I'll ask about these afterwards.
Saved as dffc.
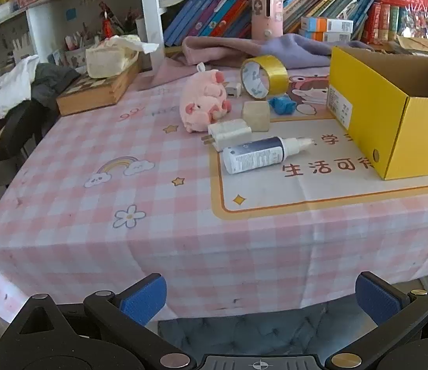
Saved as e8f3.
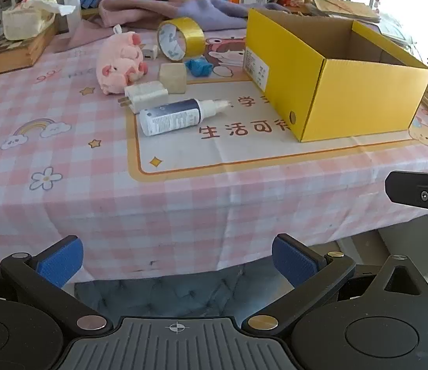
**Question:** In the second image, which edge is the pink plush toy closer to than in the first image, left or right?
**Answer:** left

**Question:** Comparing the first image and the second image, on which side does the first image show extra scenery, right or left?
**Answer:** left

